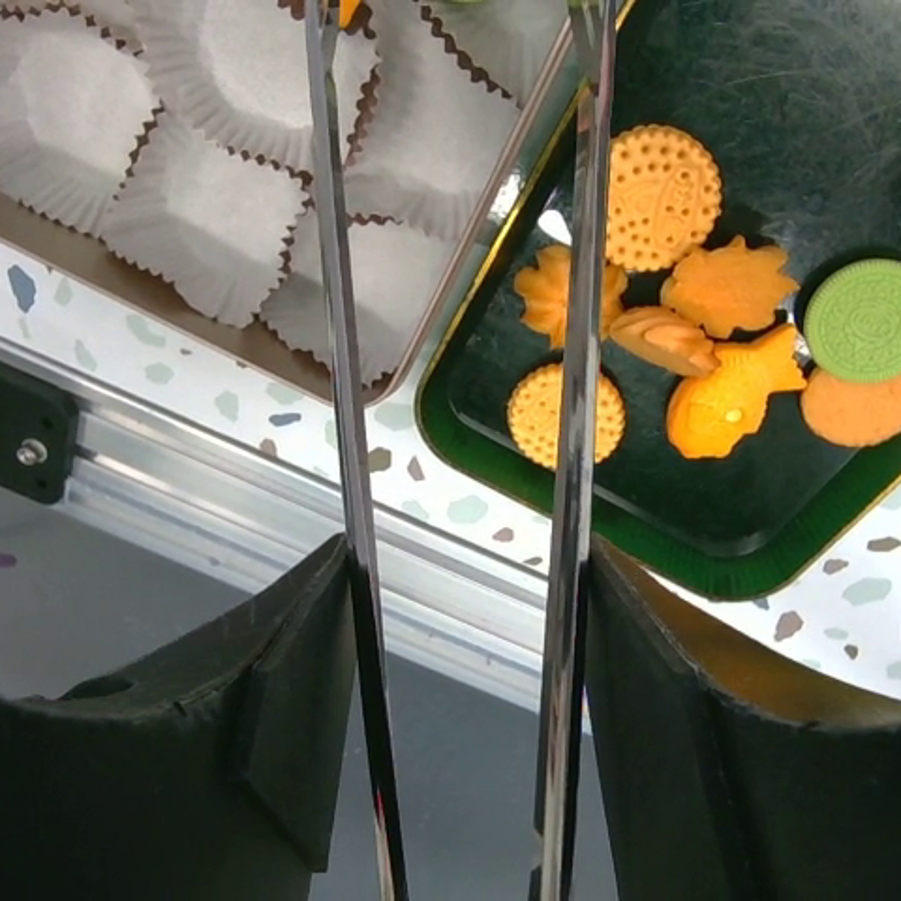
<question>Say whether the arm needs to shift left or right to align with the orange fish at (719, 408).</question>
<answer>right</answer>
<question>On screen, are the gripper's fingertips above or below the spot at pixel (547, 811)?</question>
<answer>above</answer>
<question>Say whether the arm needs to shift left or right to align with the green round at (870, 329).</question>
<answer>right</answer>
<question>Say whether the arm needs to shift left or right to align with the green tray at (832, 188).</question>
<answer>right</answer>
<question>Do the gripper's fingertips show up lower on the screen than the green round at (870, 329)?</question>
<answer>yes</answer>
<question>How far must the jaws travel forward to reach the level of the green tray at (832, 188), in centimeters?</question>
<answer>15.1 centimeters</answer>
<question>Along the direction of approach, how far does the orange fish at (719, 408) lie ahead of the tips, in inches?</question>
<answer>4.5 inches</answer>
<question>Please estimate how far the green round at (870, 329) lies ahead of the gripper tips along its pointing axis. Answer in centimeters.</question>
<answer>12.2 centimeters</answer>
